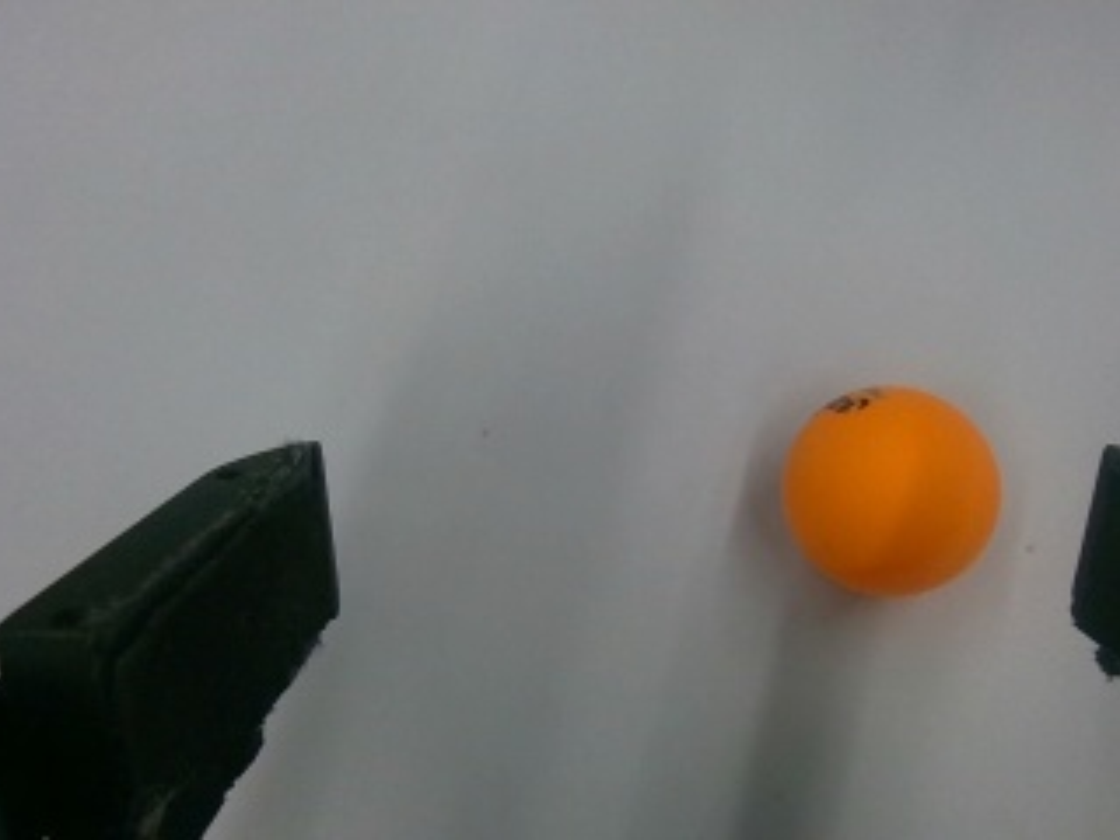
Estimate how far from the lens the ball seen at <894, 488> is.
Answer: 13.4 cm
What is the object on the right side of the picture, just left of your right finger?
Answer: It is an orange ball that looks like a table tennis ball.
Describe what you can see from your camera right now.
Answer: I see a plain, pale grey surface with soft shadows across it. An orange ball rests on it between the two dark fingers of my gripper, closer to the right one. Only a small part of the right finger is in view.
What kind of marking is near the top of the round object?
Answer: Small black printed marks
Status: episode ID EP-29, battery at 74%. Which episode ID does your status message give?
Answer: EP-29
